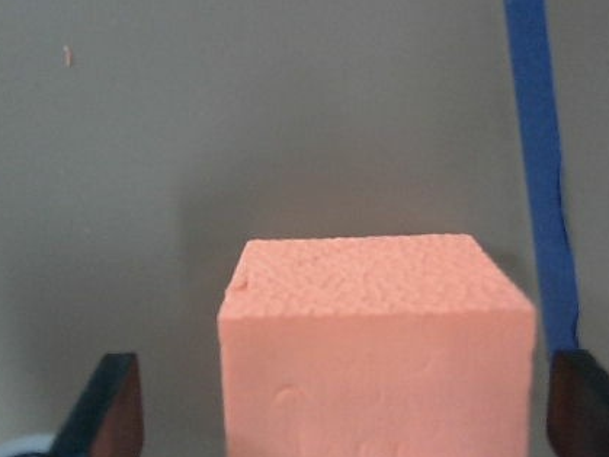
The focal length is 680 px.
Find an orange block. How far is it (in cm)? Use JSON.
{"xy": [377, 352], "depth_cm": 12.6}
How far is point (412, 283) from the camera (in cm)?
14.4
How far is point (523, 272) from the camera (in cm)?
18.4
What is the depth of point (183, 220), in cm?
18.5
